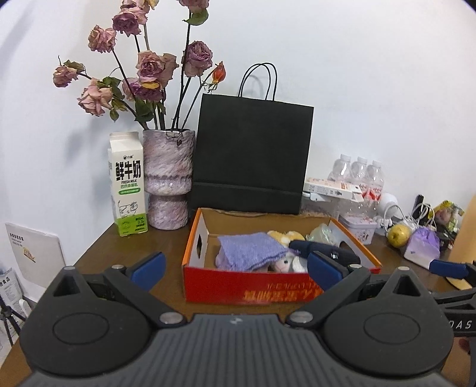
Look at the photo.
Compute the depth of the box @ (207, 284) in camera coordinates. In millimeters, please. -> 290 mm
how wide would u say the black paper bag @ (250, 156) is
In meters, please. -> 0.249 m
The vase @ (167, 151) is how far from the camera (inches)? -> 17.7 in
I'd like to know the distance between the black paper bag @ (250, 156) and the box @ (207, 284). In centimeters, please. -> 29.2 cm
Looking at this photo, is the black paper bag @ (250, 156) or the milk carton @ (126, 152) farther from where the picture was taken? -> The black paper bag
